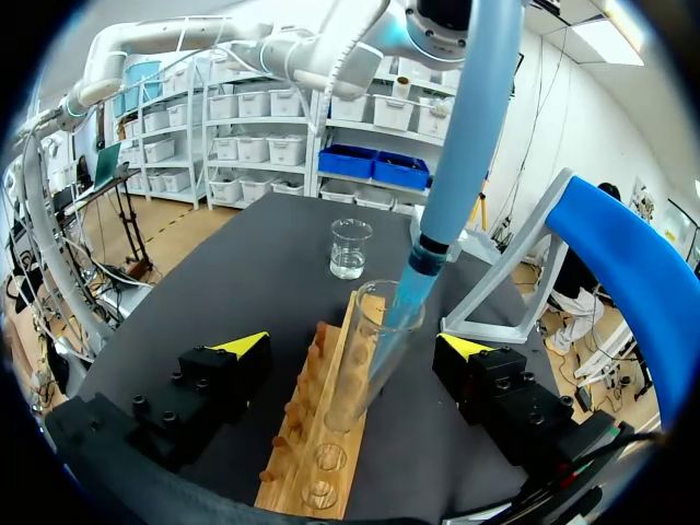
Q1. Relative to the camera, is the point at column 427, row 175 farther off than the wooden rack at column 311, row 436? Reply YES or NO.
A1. YES

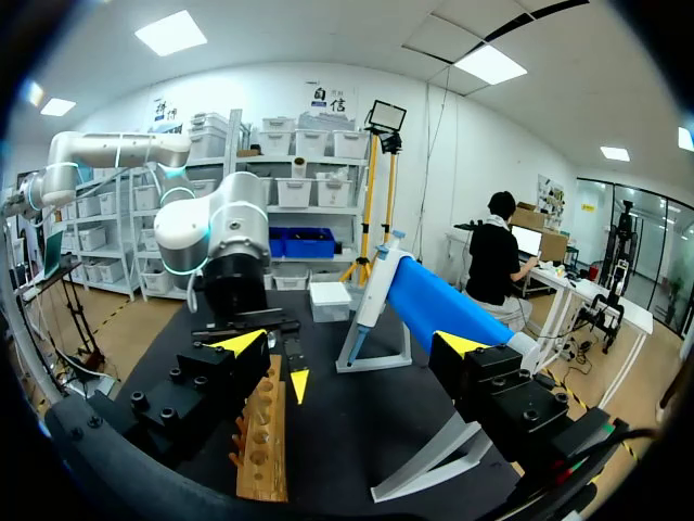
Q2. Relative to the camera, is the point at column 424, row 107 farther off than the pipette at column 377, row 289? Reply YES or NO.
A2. YES

